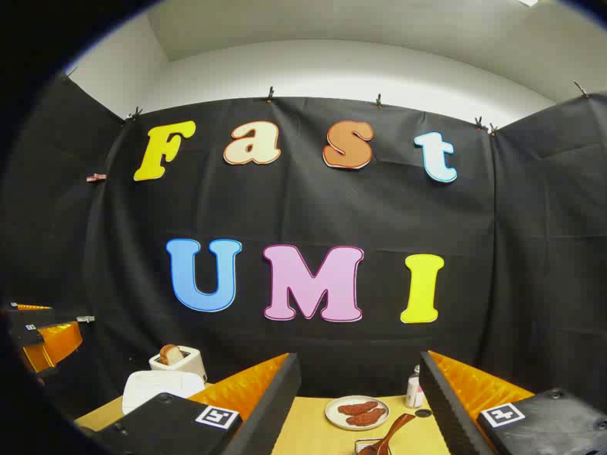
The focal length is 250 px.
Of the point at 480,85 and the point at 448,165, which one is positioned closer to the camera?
the point at 448,165

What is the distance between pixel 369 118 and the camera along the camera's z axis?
986 mm

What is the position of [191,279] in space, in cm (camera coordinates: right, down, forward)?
(-45.2, 21.4, 88.3)

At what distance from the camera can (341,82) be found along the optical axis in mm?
1125

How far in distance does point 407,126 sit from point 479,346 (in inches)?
47.22

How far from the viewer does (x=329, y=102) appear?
100.5 centimetres

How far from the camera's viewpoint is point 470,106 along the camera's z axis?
3.463 ft

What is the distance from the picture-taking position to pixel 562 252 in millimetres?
505

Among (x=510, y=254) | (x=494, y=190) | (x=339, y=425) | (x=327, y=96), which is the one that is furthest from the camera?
(x=327, y=96)

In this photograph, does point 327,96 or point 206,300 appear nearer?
point 206,300

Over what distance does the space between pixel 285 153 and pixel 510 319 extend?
119.9cm

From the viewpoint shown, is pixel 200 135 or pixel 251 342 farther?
pixel 200 135

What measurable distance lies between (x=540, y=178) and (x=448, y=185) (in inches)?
17.16

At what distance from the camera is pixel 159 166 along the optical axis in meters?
0.926

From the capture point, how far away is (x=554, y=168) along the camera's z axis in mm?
575

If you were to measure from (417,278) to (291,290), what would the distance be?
470 millimetres

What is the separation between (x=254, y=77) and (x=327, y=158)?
0.734 meters

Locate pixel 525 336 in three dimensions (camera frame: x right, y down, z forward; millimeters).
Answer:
(821, 470, 561)

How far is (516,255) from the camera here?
722mm

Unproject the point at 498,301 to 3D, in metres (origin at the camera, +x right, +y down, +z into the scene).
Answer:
(0.802, 0.349, 0.752)

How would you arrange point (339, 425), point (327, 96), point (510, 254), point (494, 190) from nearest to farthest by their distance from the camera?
point (339, 425), point (510, 254), point (494, 190), point (327, 96)

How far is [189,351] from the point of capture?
2.491 ft

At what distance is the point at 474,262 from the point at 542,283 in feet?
1.060
